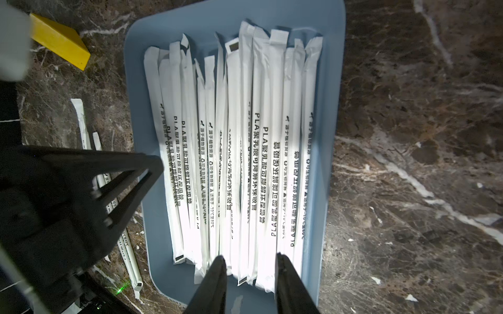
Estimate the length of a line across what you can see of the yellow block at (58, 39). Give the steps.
True span ~ 3.8 cm
Opposite edges: (51, 51), (67, 26)
Span in pixels = sqrt((67 - 51)**2 + (51 - 26)**2) = 30 px
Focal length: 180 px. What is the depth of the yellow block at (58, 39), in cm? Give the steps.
Distance from the camera = focal length * true span / span in pixels = 180 * 3.8 / 30 = 22.8 cm
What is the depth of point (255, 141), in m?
0.171
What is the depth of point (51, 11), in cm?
25.4
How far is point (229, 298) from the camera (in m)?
0.199
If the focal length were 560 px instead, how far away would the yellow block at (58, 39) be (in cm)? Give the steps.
Distance from the camera = focal length * true span / span in pixels = 560 * 3.8 / 30 = 70.9 cm
